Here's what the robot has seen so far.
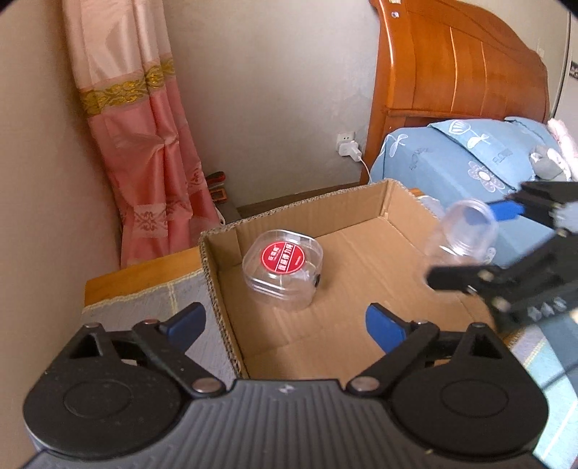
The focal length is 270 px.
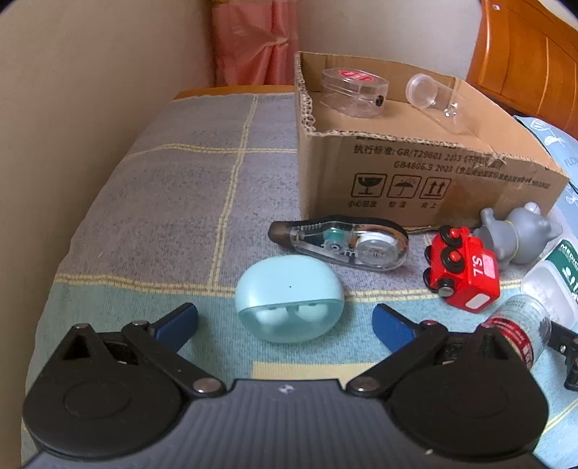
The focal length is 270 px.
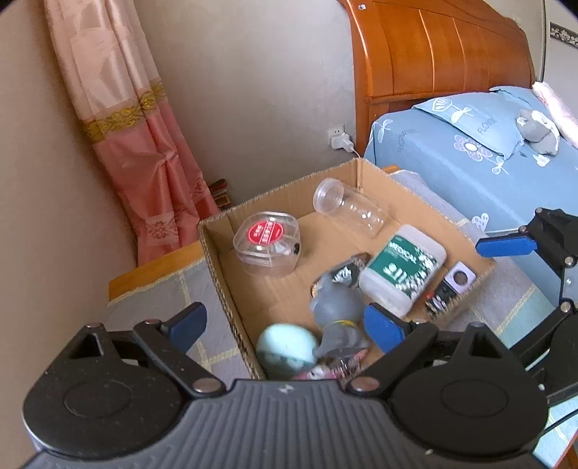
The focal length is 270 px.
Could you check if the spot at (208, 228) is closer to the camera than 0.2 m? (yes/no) no
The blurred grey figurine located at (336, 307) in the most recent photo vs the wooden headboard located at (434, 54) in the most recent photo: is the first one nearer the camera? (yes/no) yes
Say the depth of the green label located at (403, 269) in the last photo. 0.245 m
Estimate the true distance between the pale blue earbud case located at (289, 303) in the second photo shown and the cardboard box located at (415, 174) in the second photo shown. 0.104 m
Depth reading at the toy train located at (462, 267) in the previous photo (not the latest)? 0.137 m
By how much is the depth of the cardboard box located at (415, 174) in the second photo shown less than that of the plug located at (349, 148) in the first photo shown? 0.907 m
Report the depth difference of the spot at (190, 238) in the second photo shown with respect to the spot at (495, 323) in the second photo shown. 0.074 m
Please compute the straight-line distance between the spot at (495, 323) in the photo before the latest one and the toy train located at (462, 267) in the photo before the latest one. 0.043 m
